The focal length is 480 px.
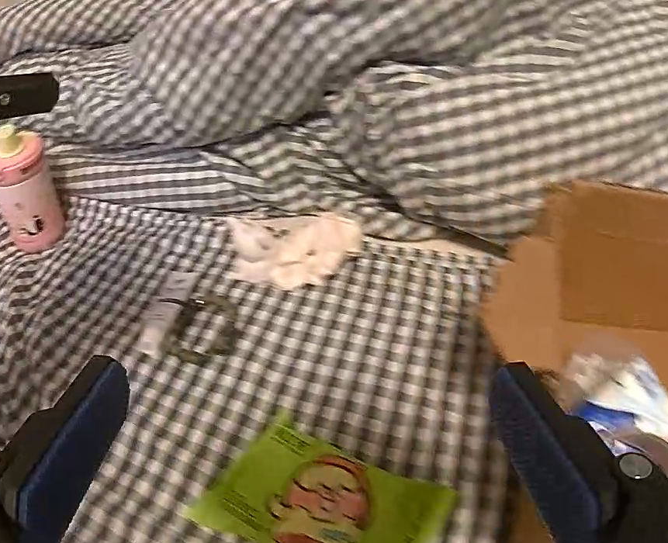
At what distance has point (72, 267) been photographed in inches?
19.89

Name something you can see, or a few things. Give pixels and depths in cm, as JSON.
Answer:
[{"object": "white tube", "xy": [157, 326], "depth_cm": 41.8}, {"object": "bunched gingham duvet", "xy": [389, 50], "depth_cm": 42.3}, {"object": "green sachet", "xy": [323, 512], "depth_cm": 27.4}, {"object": "white crumpled tissue", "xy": [300, 248], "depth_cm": 46.6}, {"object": "pink bottle", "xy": [25, 194], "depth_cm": 48.5}]

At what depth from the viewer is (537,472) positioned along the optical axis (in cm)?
8.8

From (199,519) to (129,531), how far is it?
5.5 centimetres

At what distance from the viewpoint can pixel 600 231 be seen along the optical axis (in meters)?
0.344

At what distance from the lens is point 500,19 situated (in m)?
0.420

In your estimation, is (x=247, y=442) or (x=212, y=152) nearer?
(x=247, y=442)

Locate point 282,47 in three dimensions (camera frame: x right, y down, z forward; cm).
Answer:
(-4.9, -21.7, 42.9)

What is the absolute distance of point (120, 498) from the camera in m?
0.301

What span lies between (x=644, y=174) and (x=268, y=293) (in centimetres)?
40.0

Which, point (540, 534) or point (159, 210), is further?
point (159, 210)

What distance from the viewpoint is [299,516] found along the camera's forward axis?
0.273 meters

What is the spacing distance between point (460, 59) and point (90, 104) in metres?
0.434

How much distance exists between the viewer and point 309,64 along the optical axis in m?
0.438

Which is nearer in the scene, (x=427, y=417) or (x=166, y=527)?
(x=166, y=527)

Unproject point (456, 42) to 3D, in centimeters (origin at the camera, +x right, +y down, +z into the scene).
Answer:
(12.1, -21.8, 41.4)

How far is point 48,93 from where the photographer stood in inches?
6.78

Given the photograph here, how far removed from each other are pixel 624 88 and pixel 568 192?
0.161 meters
